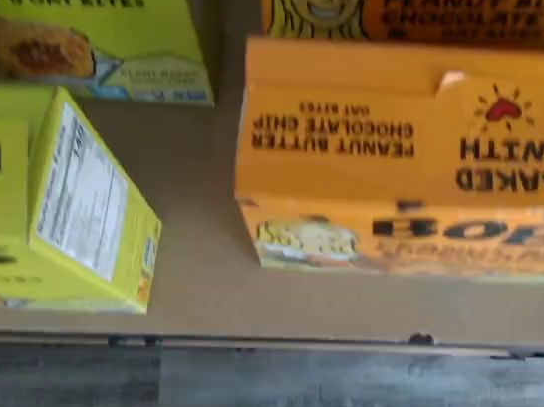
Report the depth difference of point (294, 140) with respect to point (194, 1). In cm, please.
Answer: -8.9 cm.
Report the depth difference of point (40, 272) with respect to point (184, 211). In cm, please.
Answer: -11.3 cm.
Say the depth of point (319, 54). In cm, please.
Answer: 17.9 cm.
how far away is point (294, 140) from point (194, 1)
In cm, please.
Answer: 11.9 cm.
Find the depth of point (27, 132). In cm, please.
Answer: 16.9 cm.
